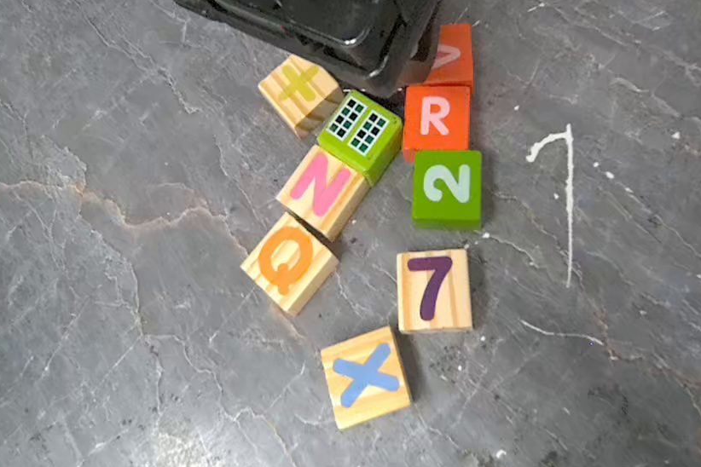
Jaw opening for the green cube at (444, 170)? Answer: I'd estimate 2.9 centimeters.
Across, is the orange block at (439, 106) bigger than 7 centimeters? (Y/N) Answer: N
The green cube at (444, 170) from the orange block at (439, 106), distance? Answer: Best guess: 2.9 centimeters.
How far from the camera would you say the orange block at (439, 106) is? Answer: Estimated at 25.8 centimeters.
